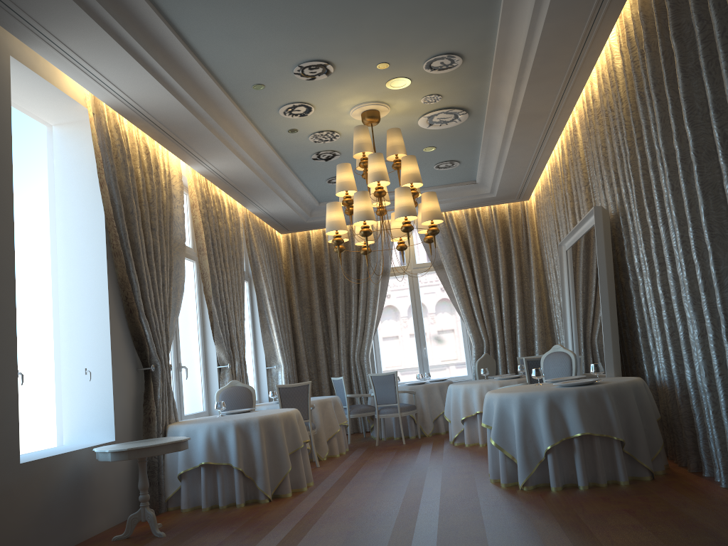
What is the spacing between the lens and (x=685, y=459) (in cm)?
572

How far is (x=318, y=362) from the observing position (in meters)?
12.3

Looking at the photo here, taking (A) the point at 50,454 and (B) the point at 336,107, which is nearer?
(A) the point at 50,454

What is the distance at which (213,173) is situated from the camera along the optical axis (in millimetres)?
8668

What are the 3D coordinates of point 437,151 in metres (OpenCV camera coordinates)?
(1.12, -1.84, 9.59)

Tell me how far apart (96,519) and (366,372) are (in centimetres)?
686

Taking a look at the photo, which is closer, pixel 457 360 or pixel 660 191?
pixel 660 191

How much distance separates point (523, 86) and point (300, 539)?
17.1ft

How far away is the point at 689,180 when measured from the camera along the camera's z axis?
4847 mm

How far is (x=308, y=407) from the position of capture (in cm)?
833

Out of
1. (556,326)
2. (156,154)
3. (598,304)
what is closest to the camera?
(598,304)

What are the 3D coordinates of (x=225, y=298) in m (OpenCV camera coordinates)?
(-2.00, 0.36, 9.11)

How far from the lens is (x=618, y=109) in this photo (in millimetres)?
6434

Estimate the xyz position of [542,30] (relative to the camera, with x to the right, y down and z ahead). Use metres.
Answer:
(1.63, -2.22, 5.77)

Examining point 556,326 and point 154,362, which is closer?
point 154,362

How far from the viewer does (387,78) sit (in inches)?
275

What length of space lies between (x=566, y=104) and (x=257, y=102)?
3.68 m

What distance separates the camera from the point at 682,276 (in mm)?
5263

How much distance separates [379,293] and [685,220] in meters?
7.62

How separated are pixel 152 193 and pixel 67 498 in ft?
11.2

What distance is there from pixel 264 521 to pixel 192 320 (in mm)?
4312

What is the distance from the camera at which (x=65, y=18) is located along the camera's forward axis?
15.7 feet

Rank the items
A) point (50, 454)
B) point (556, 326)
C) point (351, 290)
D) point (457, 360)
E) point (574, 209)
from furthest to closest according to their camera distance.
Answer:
point (457, 360) → point (351, 290) → point (556, 326) → point (574, 209) → point (50, 454)
